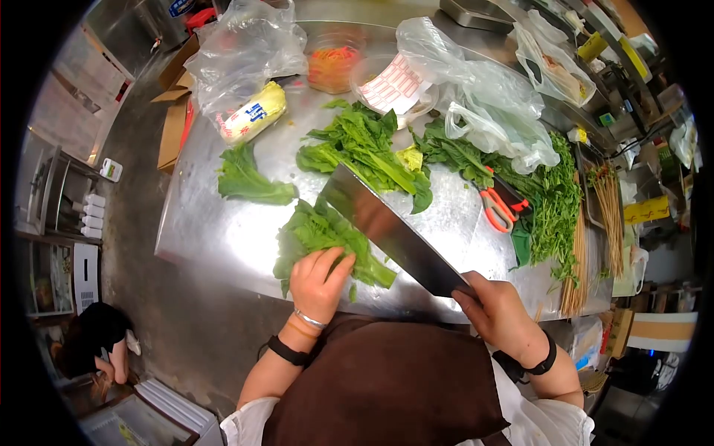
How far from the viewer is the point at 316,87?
0.445m

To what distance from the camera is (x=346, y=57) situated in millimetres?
403

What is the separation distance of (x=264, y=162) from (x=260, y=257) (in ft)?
0.626

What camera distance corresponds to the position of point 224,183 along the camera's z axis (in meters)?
0.359

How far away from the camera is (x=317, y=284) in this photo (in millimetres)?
319

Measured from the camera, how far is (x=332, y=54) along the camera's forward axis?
41.4cm

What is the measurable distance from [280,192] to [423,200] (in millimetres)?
264

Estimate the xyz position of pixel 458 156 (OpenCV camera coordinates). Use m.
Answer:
(0.196, -0.139, 0.414)

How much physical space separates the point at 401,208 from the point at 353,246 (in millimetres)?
121

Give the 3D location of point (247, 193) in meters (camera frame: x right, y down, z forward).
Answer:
(-0.204, -0.058, 0.369)

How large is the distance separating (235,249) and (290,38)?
16.44 inches

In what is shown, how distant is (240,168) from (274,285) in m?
0.229

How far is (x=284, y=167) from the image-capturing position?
42.0cm

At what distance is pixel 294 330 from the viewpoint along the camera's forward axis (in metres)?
0.326

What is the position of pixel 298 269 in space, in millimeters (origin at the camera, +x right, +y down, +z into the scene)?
(-95, 67, 333)

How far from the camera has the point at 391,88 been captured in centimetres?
40.8

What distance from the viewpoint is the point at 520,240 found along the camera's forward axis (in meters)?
0.422

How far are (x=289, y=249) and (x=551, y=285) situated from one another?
611 millimetres

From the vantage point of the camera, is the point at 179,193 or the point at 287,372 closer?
the point at 287,372

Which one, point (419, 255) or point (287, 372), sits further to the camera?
point (419, 255)
